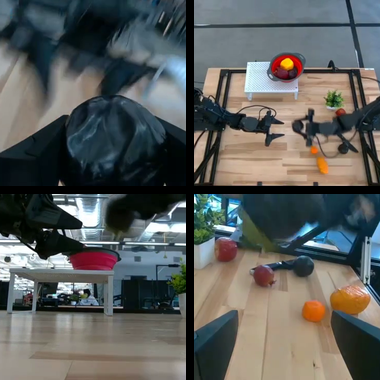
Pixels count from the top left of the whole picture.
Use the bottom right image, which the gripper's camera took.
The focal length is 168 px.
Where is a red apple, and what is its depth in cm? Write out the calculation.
Position in the image: (226, 248)
Opposite edges: (226, 237), (226, 261)
Apparent size = 261 - 237 = 24 px
True size ~ 6.3 cm
Depth = focal length * true size / apparent size = 168 * 6.3 / 24 = 44.1 cm
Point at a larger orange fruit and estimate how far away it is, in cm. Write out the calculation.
Position in the image: (349, 299)
Opposite edges: (330, 299), (370, 299)
Apparent size = 370 - 330 = 40 px
True size ~ 8.4 cm
Depth = focal length * true size / apparent size = 168 * 8.4 / 40 = 35.3 cm
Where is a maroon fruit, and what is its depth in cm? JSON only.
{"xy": [263, 275], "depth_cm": 38.6}
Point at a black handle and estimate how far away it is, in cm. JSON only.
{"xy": [279, 266], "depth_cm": 47.1}
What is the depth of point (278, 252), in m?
0.572
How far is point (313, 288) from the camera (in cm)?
42.4
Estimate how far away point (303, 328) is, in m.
0.309
